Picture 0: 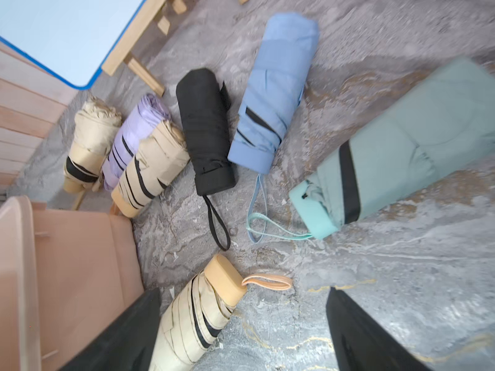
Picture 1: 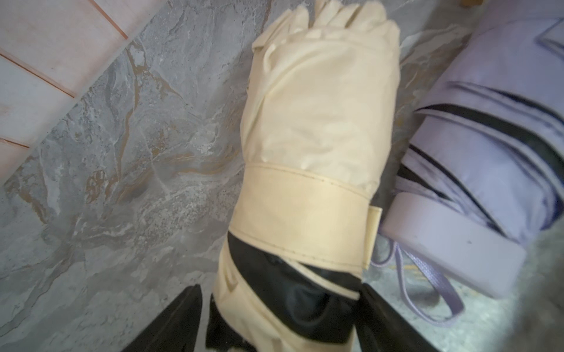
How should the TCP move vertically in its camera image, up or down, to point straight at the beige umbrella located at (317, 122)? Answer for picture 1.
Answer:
up
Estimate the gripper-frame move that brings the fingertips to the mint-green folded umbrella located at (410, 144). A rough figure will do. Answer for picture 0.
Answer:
right: 13 centimetres; up: 4 centimetres; forward: 9 centimetres
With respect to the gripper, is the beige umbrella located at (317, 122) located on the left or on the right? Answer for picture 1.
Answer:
right
